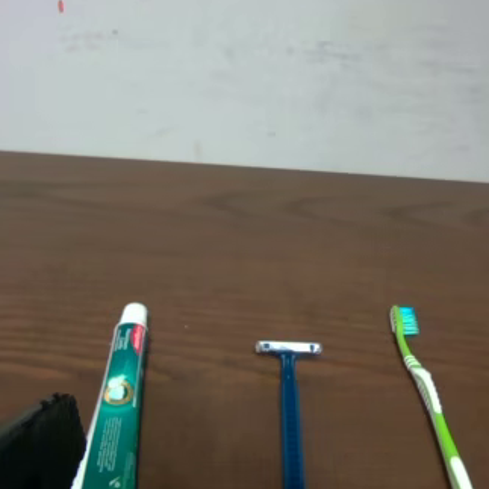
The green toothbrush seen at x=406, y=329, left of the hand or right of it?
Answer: right
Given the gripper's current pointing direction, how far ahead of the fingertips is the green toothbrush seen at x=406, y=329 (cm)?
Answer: about 23 cm
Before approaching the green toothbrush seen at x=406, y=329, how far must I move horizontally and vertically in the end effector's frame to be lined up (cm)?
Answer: right: 8 cm, down: 15 cm
